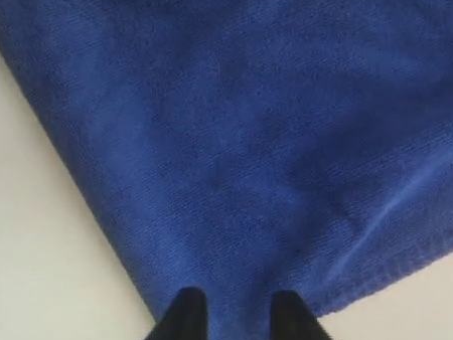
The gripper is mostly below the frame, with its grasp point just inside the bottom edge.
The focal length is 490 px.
**Using the camera on the wrist, should the hand be nudged up or down to point right at the blue towel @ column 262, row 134?**
up

**Side of the blue towel with respect to the end effector: left or right?**
right

**How much more must the gripper move forward for its fingers to be level with the blue towel? In centimeters, please. Digits only.**
8.0

